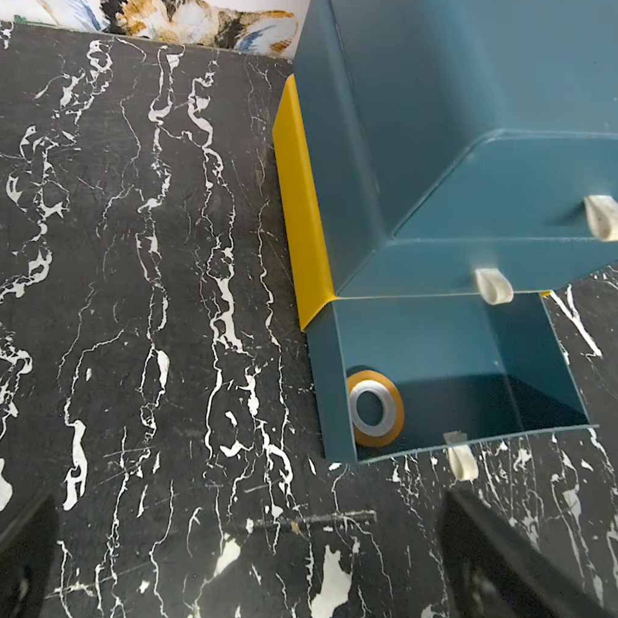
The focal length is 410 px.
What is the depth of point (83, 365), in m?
0.30
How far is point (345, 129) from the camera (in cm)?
24.5
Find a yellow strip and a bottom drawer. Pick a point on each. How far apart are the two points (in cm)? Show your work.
Yellow strip: at (298, 193), depth: about 33.6 cm
Bottom drawer: at (472, 360), depth: about 36.1 cm
Gap in the image plane: about 20.6 cm
Depth gap = 36.1 - 33.6 = 2.5 cm
Straight-line distance = sqrt(gap in the image plane^2 + depth gap^2) = sqrt(20.6^2 + 2.5^2) = 20.8 cm
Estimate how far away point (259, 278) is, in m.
0.36
